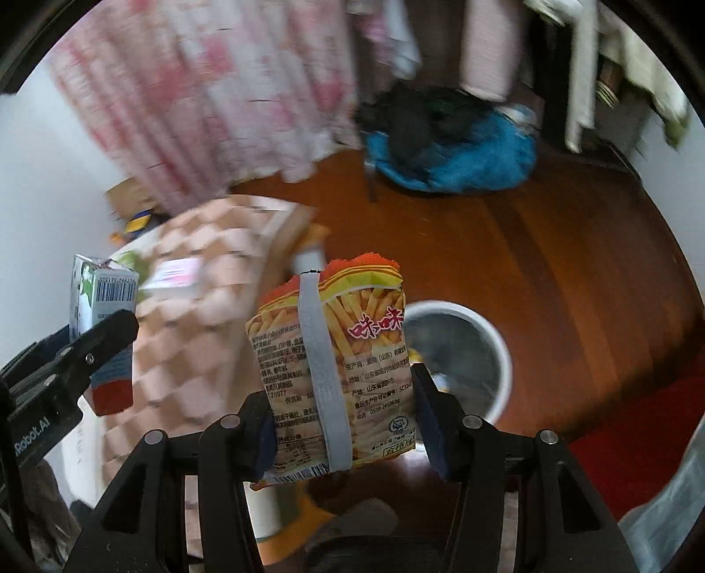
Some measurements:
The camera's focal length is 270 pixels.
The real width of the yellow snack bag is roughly 2.1 inches.
